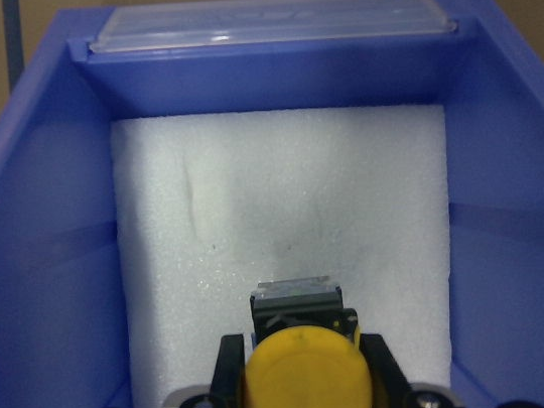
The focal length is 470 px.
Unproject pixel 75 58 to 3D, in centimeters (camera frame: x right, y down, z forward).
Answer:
(-8.6, -6.3, 20.1)

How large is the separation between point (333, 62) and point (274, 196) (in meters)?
0.073

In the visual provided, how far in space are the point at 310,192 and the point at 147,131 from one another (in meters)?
0.091

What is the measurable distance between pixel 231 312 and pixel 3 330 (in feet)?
0.386

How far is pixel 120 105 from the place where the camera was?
23.1cm

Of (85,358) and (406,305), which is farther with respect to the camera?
(406,305)

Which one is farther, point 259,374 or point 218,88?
point 218,88

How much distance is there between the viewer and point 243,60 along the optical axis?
0.204 metres

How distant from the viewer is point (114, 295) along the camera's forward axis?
23.5 centimetres

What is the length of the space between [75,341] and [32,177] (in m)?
0.071

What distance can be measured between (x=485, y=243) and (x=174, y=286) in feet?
0.499

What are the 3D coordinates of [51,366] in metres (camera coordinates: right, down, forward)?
(-0.083, 0.061, 0.175)

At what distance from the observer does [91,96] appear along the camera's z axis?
21.9 cm

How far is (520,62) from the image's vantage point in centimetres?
17.7

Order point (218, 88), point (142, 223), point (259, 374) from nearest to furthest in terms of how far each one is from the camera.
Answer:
1. point (259, 374)
2. point (218, 88)
3. point (142, 223)

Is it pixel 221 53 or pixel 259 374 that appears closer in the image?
pixel 259 374

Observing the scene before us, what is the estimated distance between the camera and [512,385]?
0.640 ft

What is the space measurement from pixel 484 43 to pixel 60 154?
18.2 cm

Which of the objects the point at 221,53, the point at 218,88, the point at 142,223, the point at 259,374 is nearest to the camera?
the point at 259,374

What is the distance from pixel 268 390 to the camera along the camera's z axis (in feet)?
0.415

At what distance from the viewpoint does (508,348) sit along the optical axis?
0.642 feet

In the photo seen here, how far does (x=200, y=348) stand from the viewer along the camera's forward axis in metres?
0.245

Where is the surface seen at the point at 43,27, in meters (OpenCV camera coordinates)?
(-0.128, -0.099, 0.257)
